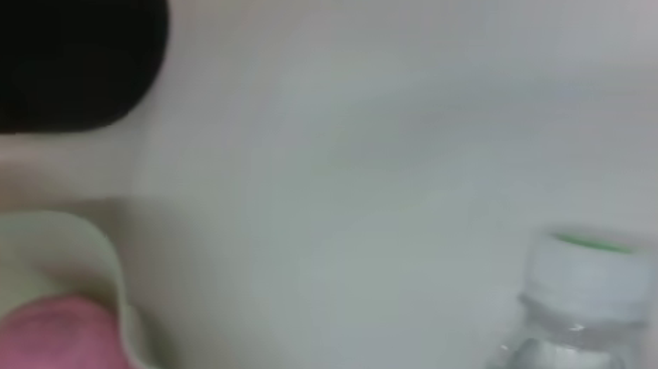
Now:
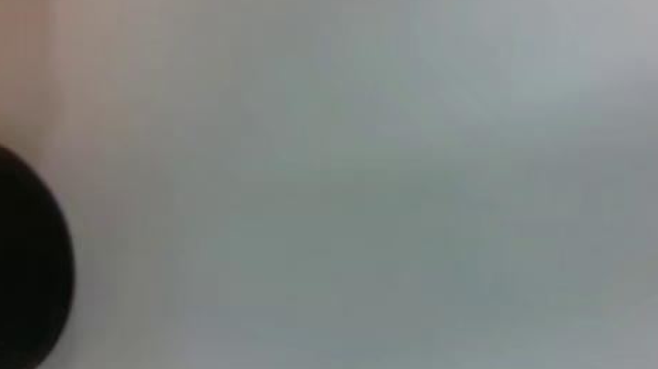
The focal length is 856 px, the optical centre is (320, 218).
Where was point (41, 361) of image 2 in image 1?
[123, 113]
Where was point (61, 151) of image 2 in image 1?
out of view
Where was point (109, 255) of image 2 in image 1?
[199, 31]
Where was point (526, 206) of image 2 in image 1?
[568, 42]
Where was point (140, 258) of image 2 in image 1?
[226, 38]
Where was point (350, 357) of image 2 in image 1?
[392, 148]
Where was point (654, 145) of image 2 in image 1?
out of view
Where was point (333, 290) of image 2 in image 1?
[390, 90]
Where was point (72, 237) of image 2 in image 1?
[169, 10]
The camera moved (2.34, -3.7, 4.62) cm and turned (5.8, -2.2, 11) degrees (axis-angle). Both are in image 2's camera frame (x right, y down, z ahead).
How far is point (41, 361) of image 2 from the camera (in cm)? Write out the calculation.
In image 1: (123, 113)
Lens distortion: small
With the camera's turn undone = (123, 113) rotated by (-5.8, 2.2, -11) degrees = (150, 236)
Shift in y = 236 − 361 = -125 px
Pixels from centre = 236 − 218 = 18 px
Depth = (focal length × move down − pixels from centre × move ahead) / shift = (856 × (-3.7) − 18 × 4.62) / (-125) = (-3167.2 − 83.16) / (-125) = -3250.36 / (-125) = 26.0 cm
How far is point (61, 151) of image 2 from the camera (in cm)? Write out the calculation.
In image 1: out of view, so can't triangulate
Depth by eye ≈ 25.4 cm
